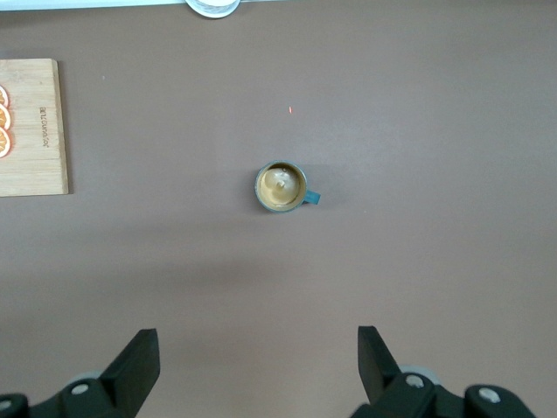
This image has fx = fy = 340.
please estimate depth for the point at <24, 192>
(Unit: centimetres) 60.7cm
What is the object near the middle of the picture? A small mug with a blue handle.
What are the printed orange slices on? They are on the light wooden board at the left.
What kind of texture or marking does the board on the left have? It has a pale wood grain with orange slices and some lettering on it.
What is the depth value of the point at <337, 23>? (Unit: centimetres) 60.0cm
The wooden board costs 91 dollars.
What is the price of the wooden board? The wooden board costs 91 dollars.
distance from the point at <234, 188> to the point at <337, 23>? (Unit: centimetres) 34.9cm
